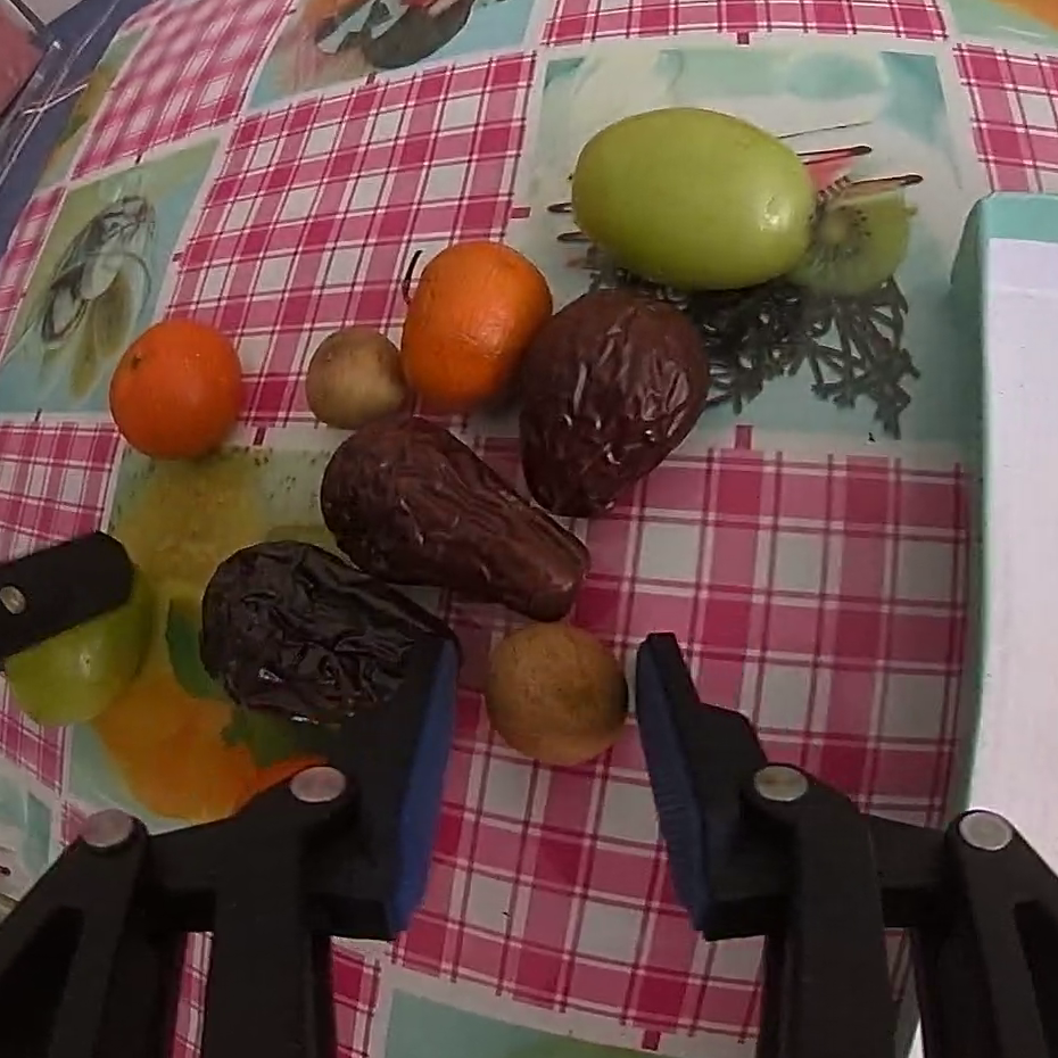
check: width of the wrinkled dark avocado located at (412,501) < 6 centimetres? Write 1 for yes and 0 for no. 1
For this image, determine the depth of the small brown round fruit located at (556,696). Approx. 11.5 centimetres.
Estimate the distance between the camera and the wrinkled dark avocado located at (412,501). Approx. 12.5 centimetres.
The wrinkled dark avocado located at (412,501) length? Approx. 5.2 centimetres.
